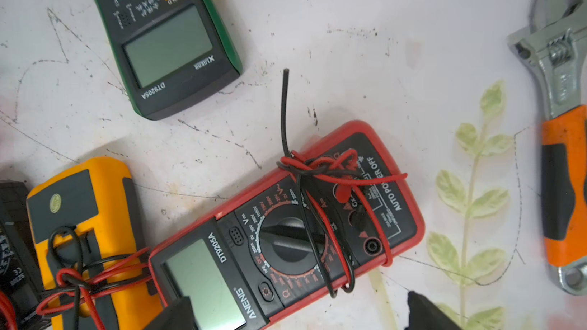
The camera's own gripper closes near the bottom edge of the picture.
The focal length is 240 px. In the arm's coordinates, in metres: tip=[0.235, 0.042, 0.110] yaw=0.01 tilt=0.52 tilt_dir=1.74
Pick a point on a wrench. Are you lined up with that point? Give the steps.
Wrench: at (551, 45)
Going straight down, the gripper lands at: (305, 261)
Offset right in the image ≈ 0.166 m
Offset up in the image ≈ 0.137 m
Image right, in the arm's axes = (cos(yaw), sin(yaw)) = (cos(0.01), sin(0.01)) = (1.000, 0.010)
Image up, in the arm's axes = (-sin(yaw), cos(yaw)) = (-0.010, 1.000)
Move = offset right * image right + offset up * image up = 0.166 * (1.000, 0.010) + 0.137 * (-0.010, 1.000) = (0.165, 0.139) m
New position = tip + move = (0.235, 0.042) + (0.165, 0.139) = (0.400, 0.181) m
Length of the move = sqrt(0.165^2 + 0.139^2) = 0.216 m
Lined up (within 0.02 m)? 0.216 >= 0.02, so no
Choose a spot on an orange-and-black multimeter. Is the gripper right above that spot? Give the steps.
Orange-and-black multimeter: at (84, 214)
Going straight down, the gripper lands at: (305, 261)
Offset right in the image ≈ -0.159 m
Offset up in the image ≈ 0.026 m
Image right, in the arm's axes = (cos(yaw), sin(yaw)) = (cos(0.01), sin(0.01)) = (1.000, 0.010)
Image up, in the arm's axes = (-sin(yaw), cos(yaw)) = (-0.010, 1.000)
Move = offset right * image right + offset up * image up = -0.159 * (1.000, 0.010) + 0.026 * (-0.010, 1.000) = (-0.159, 0.024) m
New position = tip + move = (0.235, 0.042) + (-0.159, 0.024) = (0.076, 0.066) m
Length of the move = sqrt((-0.159)^2 + 0.024^2) = 0.161 m
Lined up (within 0.02 m)? 0.161 >= 0.02, so no
